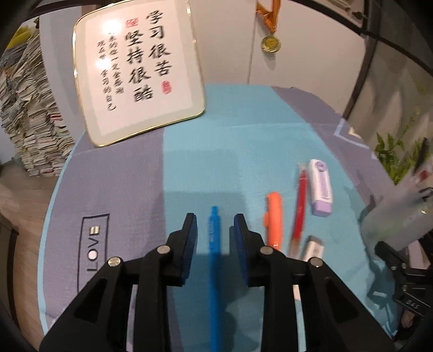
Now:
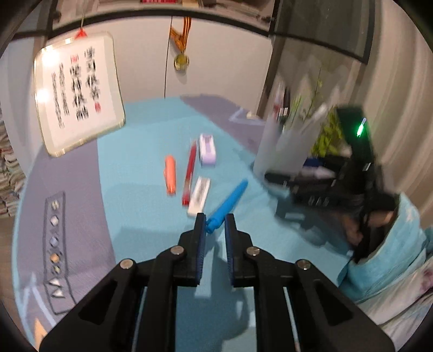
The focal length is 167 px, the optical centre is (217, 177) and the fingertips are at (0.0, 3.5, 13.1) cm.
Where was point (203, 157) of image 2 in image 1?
[319, 203]
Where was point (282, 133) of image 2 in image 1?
[419, 213]
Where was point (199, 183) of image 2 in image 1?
[312, 247]
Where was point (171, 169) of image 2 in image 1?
[277, 215]
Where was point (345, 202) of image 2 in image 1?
out of view
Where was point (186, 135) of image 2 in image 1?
[287, 151]
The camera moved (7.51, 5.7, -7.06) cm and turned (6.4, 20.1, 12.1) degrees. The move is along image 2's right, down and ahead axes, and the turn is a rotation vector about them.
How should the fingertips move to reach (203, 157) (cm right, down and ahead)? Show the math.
Same point in image 1: (319, 203)
Lens distortion: too large to triangulate
Depth by eye: about 24.5 cm
Right of the camera = (x - centre x) * depth / focal length = (203 - 217) * 24.5 / 167 = -2.1 cm
Down from the camera = (y - centre y) * depth / focal length = (157 - 177) * 24.5 / 167 = -2.9 cm
Offset = (right, down, depth) - fingertips = (-2.1, -2.9, 24.5) - (0.0, 3.5, 13.1) = (-2.1, -6.4, 11.4) cm
Is that point where the fingertips would close? no
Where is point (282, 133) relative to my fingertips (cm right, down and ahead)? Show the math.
Same point in image 1: (419, 213)
Lens distortion: large, but it has little effect on this depth
With the camera's turn undone = (419, 213) rotated by (-6.4, -20.1, -12.1) degrees = (320, 193)
Parallax in y = 193 - 133 = 60 px
Pixels from centre = 193 - 177 = 16 px
Depth = (focal length * move down - pixels from centre * move ahead) / parallax = (167 * 5.7 - 16 * (-7.06)) / 60 = (951.9 - (-112.96)) / 60 = 1064.86 / 60 = 17.7 cm
Right of the camera: about 7.6 cm
Down from the camera: about -5.0 cm
Offset = (right, down, depth) - fingertips = (7.6, -5.0, 17.7) - (0.0, 3.5, 13.1) = (7.6, -8.5, 4.6) cm
Is that point where the fingertips would close? no
